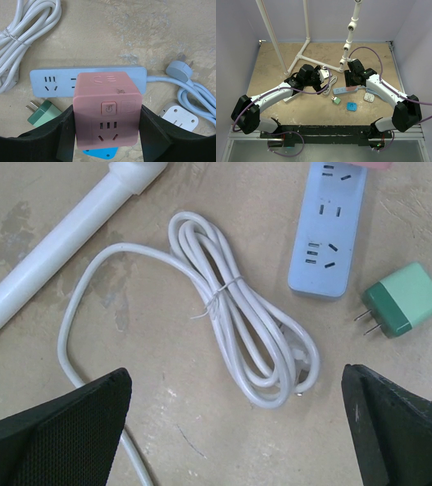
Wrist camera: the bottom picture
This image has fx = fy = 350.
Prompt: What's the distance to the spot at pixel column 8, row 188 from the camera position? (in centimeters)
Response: Estimated at 36.7 centimeters.

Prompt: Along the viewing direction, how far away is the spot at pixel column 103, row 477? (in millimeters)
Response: That's 125 millimeters.

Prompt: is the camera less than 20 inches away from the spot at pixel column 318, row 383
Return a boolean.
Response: true

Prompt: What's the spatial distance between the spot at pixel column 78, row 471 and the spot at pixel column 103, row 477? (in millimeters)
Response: Around 20 millimeters, point to point.

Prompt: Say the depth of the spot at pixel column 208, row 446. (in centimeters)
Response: I'd say 28.5 centimeters.

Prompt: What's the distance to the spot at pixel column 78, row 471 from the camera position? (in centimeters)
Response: That's 10.7 centimeters.

